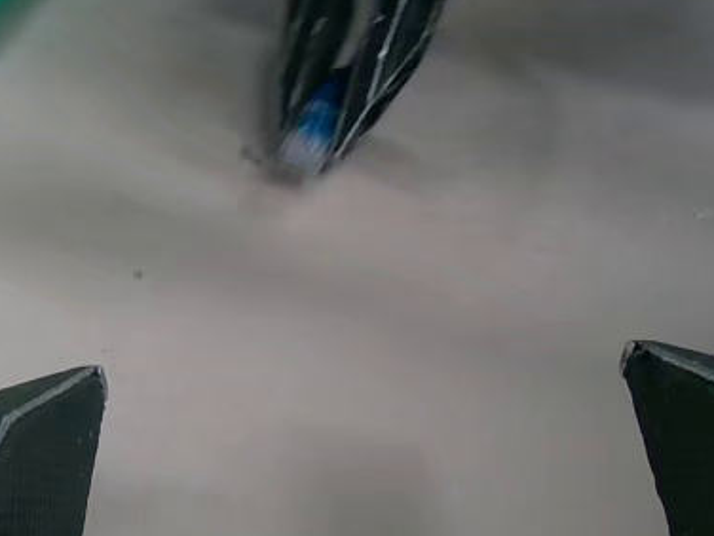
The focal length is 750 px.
range to the point at x=31, y=516: 7.2 centimetres
sensor-to-point at x=359, y=280 distance: 17.9 centimetres
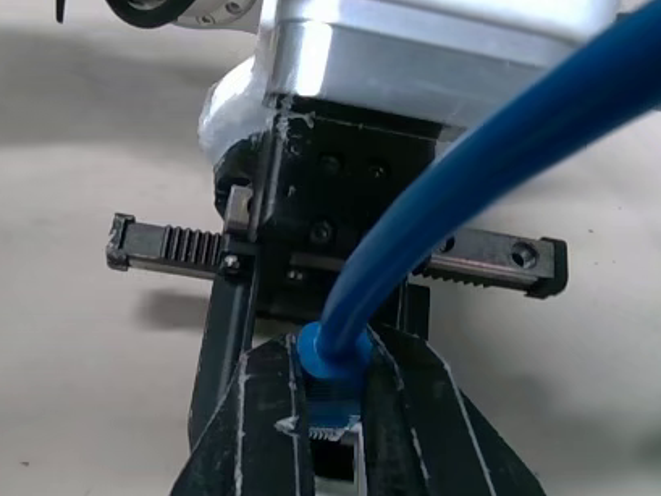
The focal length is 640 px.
range to the point at x=149, y=386: 14.1 centimetres
sensor-to-point at x=627, y=298 distance: 18.7 centimetres
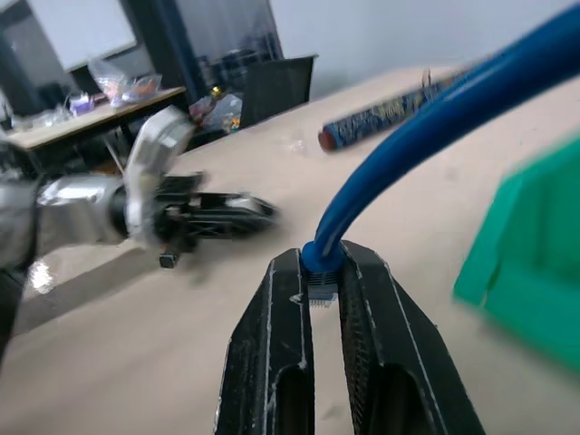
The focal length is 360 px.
range to the point at x=502, y=216: 15.4 centimetres
sensor-to-point at x=483, y=243 distance: 15.6 centimetres
